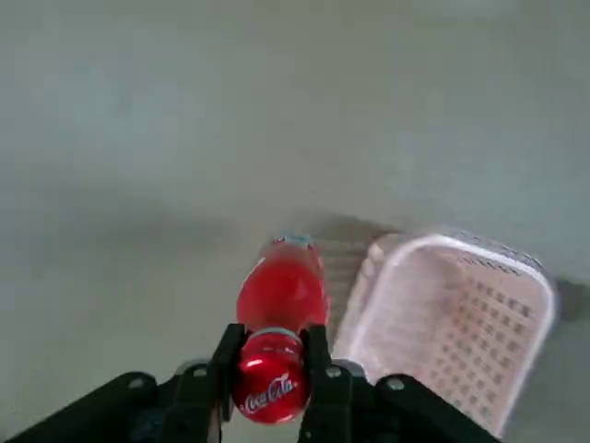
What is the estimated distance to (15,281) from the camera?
1.820 ft

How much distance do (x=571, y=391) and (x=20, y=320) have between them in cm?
89.6

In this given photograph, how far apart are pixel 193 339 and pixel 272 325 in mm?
457

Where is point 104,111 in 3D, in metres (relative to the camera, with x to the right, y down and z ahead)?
(-0.280, -0.168, 0.518)

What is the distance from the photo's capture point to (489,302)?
48.7cm

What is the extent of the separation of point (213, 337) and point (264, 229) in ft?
0.630

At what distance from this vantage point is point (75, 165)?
0.529 metres

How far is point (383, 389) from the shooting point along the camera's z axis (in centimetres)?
10.2

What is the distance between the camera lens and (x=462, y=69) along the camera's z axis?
509 millimetres

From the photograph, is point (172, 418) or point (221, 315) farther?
point (221, 315)

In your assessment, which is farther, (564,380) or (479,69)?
(564,380)

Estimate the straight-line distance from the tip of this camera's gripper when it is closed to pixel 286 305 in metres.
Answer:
0.019

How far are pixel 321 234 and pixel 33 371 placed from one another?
0.516 metres

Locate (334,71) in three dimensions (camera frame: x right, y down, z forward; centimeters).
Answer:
(5.4, -22.2, 51.0)

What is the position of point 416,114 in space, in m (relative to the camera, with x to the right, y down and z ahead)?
(0.174, -0.162, 0.518)

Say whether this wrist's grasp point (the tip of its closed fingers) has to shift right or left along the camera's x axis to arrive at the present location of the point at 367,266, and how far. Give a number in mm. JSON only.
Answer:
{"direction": "right", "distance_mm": 110}

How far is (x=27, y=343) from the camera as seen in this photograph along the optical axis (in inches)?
22.41

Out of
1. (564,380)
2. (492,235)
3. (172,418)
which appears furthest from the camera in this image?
(564,380)

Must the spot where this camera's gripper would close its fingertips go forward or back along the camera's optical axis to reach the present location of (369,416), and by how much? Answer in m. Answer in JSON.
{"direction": "back", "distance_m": 0.057}

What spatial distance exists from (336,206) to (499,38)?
0.331m

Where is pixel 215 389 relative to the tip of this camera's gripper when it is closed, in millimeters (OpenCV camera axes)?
(-16, -3, -52)

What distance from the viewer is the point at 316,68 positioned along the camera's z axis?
50.9 centimetres

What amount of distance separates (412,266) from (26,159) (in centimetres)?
60.3

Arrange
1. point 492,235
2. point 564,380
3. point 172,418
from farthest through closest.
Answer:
1. point 564,380
2. point 492,235
3. point 172,418

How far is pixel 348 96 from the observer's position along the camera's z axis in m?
0.514

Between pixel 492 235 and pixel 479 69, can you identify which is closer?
pixel 479 69

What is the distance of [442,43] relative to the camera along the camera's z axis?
0.504 metres
